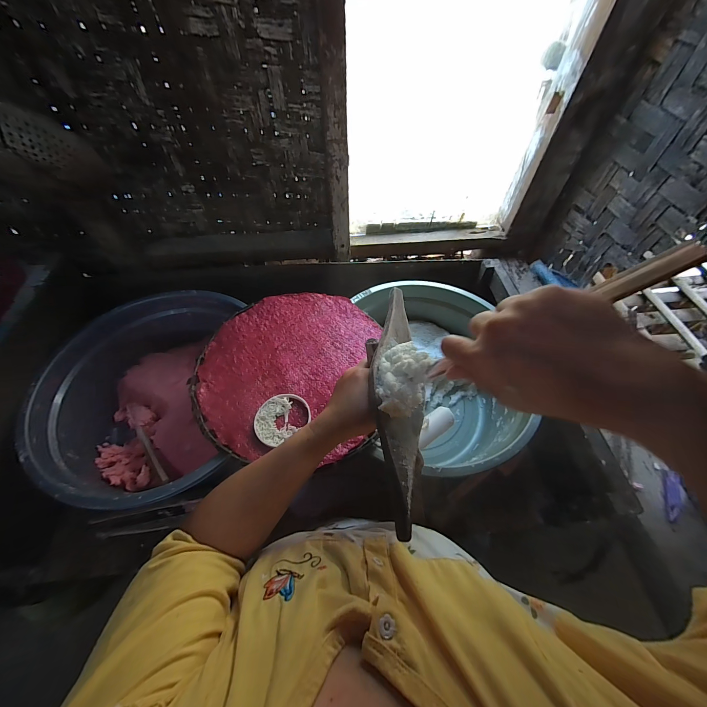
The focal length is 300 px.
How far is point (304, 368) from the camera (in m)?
0.53
